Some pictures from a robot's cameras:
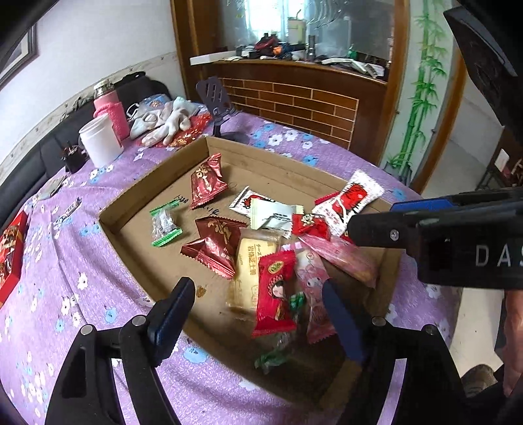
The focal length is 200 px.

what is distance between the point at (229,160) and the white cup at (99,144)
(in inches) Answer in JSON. {"answer_in": 12.1}
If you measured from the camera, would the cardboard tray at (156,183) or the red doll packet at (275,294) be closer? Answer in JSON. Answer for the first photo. {"answer": "red doll packet"}
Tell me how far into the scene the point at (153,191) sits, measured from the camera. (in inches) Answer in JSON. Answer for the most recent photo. {"answer_in": 10.1}
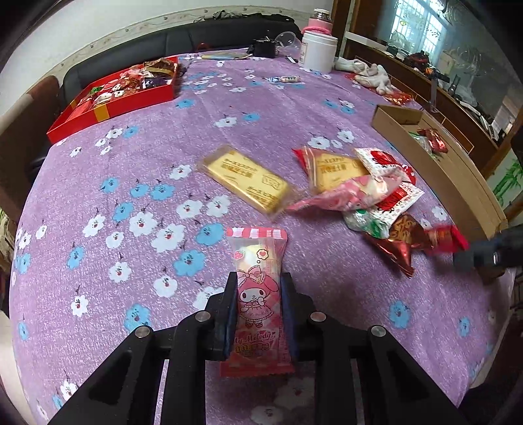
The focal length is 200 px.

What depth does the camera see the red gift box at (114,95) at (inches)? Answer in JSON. {"answer_in": 9.0}
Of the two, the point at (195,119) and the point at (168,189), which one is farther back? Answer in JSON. {"answer": "point at (195,119)"}
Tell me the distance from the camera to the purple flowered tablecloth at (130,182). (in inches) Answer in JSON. {"answer_in": 6.5}
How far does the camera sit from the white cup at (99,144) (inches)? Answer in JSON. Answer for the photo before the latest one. {"answer_in": 12.0}
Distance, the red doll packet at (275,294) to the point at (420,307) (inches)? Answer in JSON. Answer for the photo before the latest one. {"answer_in": 6.2}
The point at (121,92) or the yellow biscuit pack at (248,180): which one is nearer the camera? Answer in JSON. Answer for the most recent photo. {"answer": "yellow biscuit pack at (248,180)"}
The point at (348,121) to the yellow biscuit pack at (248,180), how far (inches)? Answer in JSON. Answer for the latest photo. {"answer_in": 7.2}
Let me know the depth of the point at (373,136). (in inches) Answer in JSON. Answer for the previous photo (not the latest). {"answer_in": 27.5}
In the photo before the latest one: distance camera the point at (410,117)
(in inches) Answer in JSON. {"answer_in": 23.7}
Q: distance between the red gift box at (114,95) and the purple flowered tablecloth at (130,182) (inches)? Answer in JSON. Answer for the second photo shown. {"answer_in": 9.4}
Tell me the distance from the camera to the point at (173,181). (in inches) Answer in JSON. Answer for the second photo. {"answer_in": 6.6}
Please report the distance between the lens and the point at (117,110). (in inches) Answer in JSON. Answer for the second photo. {"answer_in": 8.9}
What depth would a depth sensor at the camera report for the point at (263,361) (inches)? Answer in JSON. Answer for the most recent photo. {"answer_in": 3.7}
